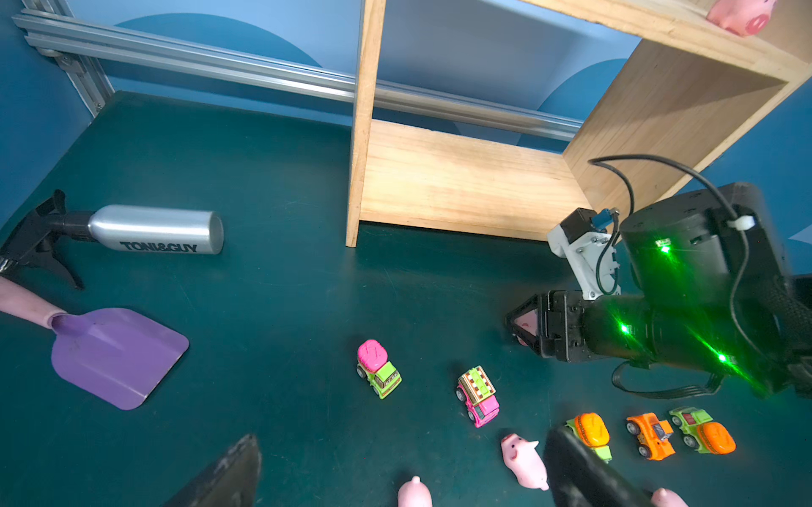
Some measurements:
Robot, how far forward along the gripper's axis is the pink-and-green truck at pixel x=377, y=369 from your fingertips?
a) 0.153 m b) 0.043 m c) 0.288 m d) 0.082 m
a)
Compute the lateral displacement of the pink-and-green truck at pixel x=377, y=369 from the center of the fingertips.
Left by 0.018 m
